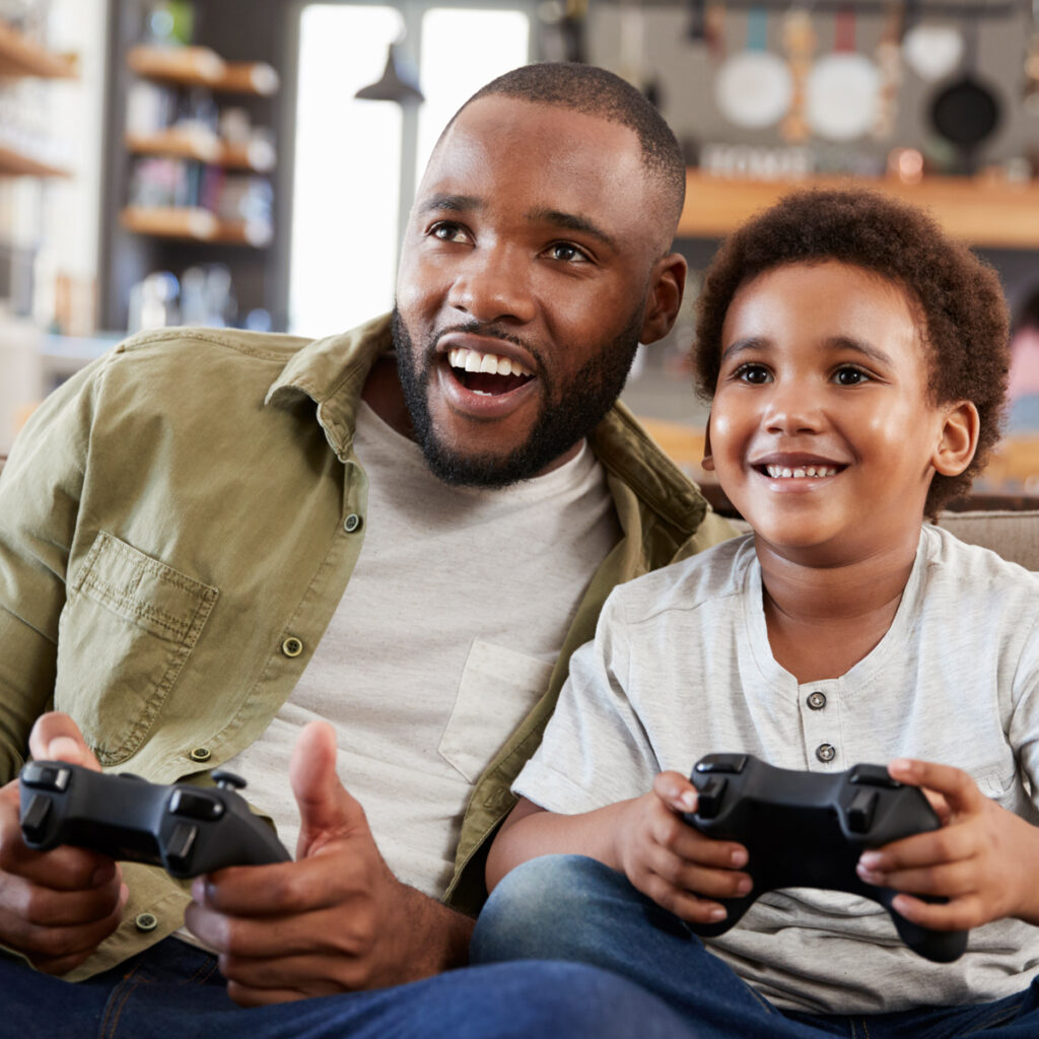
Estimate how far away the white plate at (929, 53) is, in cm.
562.5
